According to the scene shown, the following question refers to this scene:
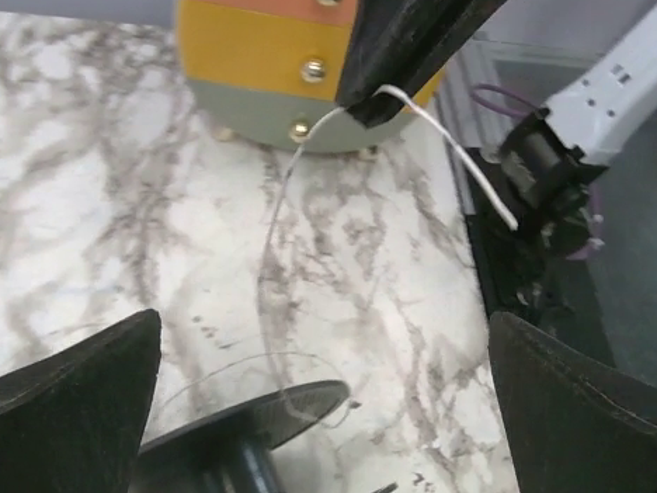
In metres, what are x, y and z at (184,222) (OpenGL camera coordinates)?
(-0.137, 0.023, -0.532)

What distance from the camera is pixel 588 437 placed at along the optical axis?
3.38 inches

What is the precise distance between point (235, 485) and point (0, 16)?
23.43 inches

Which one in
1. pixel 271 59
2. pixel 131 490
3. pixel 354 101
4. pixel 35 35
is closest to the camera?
pixel 354 101

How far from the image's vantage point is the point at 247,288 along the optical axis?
0.509 m

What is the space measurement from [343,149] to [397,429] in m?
0.282

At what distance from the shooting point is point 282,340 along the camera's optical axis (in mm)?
489

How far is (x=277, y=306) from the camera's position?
504 mm

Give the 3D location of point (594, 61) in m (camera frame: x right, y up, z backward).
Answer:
(0.378, 0.263, -0.767)

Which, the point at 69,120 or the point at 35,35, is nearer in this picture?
the point at 69,120

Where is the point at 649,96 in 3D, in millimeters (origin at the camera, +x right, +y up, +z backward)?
(245, 115, -409)

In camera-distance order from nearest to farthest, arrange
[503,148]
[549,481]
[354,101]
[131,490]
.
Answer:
[549,481] < [354,101] < [131,490] < [503,148]

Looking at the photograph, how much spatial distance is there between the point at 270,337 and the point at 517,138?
0.284 m

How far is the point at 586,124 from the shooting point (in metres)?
0.442

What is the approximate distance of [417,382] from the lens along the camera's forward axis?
0.490m

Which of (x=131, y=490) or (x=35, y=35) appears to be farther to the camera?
(x=35, y=35)

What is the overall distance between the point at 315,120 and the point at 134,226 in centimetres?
19.9

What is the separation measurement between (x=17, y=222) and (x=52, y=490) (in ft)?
1.557

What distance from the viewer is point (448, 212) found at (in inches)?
23.33

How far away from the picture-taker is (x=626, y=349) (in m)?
0.543

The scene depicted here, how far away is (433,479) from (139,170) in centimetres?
39.7

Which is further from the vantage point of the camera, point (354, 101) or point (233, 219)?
point (233, 219)

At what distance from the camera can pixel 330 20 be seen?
43.9cm
